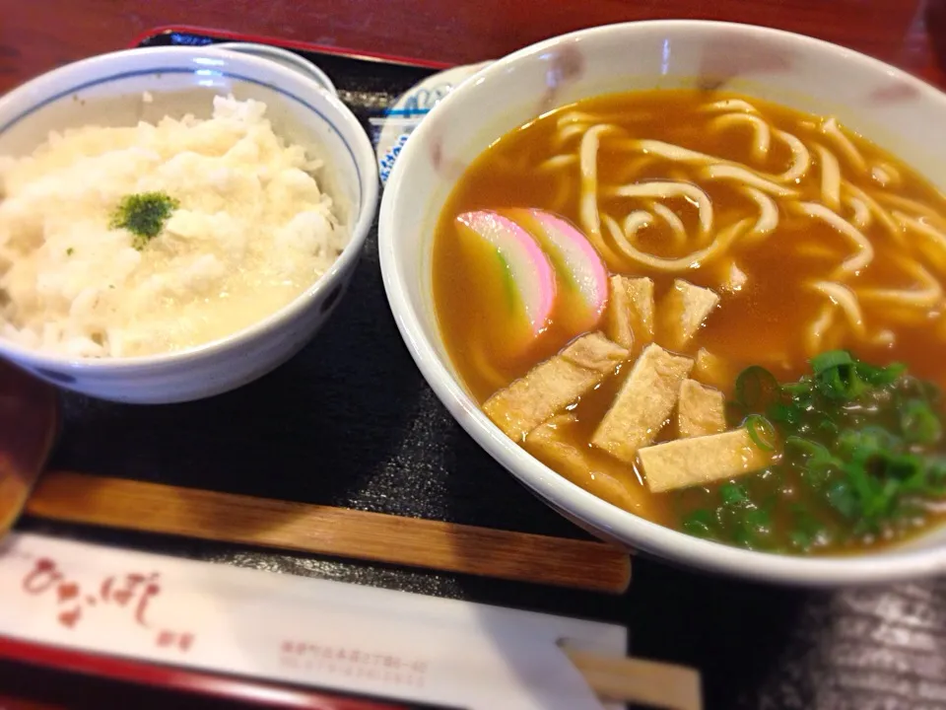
Question: How wide is the fried tofu strip @ (554, 385), so I know how far to open the claw?
Answer: 0.016 metres

Question: How long is the fried tofu strip @ (554, 385) please?
Answer: 0.046 metres

